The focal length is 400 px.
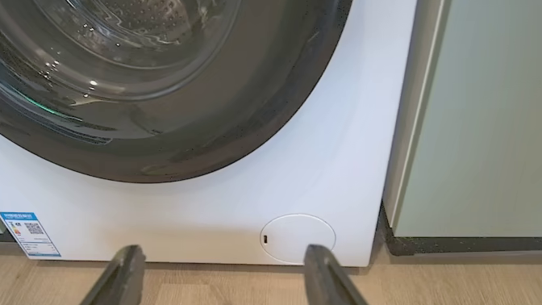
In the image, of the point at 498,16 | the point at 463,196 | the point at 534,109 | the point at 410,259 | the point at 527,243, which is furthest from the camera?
the point at 410,259

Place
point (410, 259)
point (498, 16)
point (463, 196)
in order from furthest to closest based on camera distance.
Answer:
1. point (410, 259)
2. point (463, 196)
3. point (498, 16)

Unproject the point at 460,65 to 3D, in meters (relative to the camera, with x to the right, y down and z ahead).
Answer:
(0.204, -0.093, 0.470)

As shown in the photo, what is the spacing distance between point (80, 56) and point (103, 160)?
0.129m

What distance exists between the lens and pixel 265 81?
0.420 meters

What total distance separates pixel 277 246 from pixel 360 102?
0.267 metres

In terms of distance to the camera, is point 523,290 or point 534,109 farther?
point 523,290

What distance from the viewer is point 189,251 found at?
2.090 feet

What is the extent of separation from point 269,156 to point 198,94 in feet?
0.421

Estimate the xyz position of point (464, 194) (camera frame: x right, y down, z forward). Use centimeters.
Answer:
(26.1, 5.9, 57.6)

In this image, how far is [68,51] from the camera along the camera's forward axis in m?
0.460

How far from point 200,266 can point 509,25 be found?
1.790 feet

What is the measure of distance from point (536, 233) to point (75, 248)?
0.730 meters

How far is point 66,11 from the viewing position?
436 millimetres

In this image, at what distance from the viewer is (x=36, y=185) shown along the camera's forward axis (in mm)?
560

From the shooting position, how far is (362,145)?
512mm

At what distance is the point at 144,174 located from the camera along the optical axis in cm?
49.1

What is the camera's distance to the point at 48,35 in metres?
0.451

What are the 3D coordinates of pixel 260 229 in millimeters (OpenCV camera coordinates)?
(-17, 117, 600)

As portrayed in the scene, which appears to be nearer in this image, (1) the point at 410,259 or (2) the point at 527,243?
(2) the point at 527,243

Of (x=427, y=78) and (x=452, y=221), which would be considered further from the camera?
(x=452, y=221)

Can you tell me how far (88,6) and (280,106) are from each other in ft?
0.790

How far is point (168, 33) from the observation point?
448 millimetres
